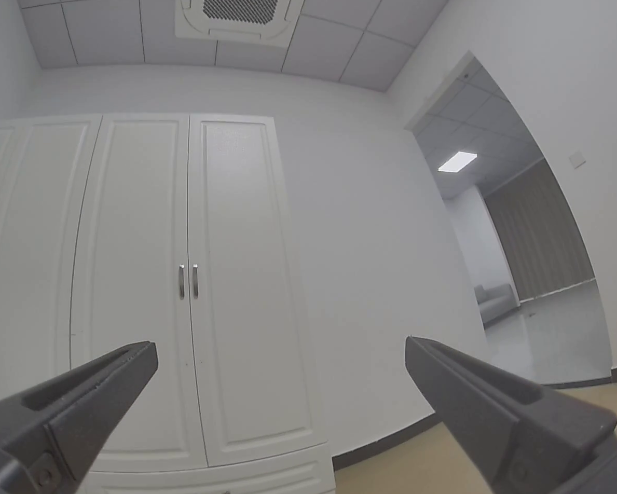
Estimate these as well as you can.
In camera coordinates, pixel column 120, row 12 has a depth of 115.0 centimeters.
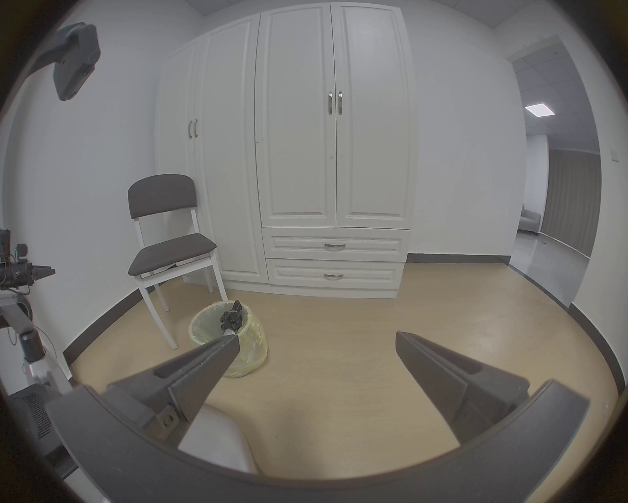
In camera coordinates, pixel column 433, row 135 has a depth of 99.0 centimeters.
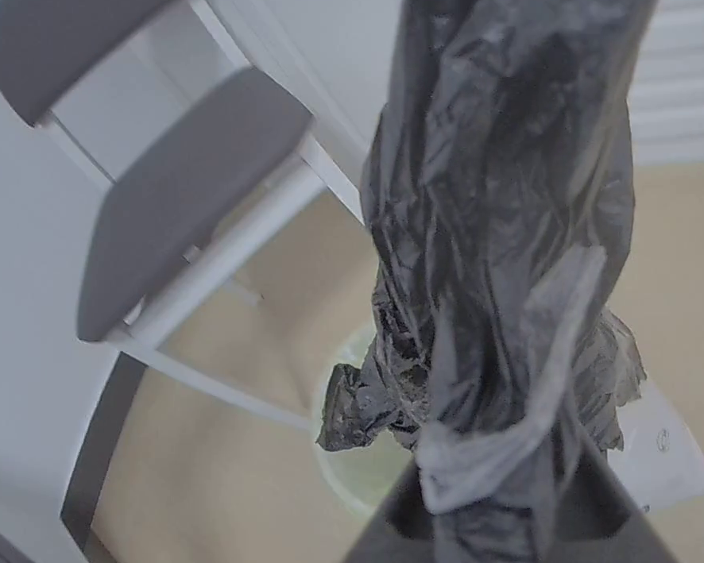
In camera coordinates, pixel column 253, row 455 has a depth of 84.5 centimeters.
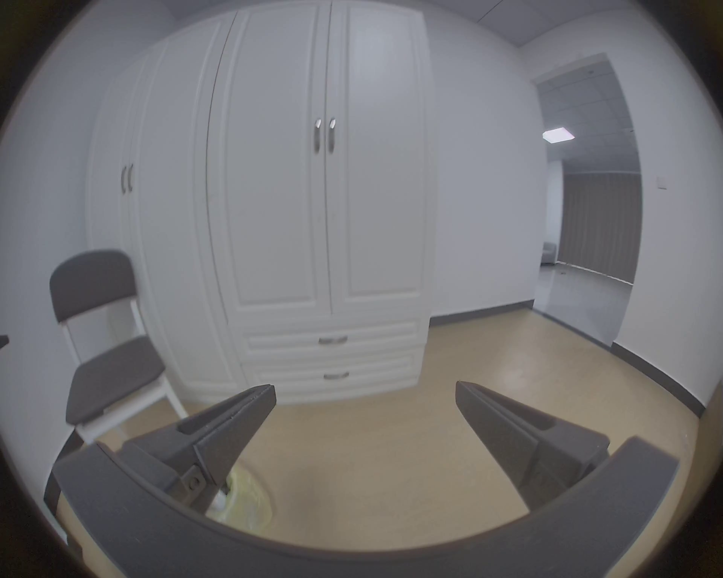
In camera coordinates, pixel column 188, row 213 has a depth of 49.5 centimeters.
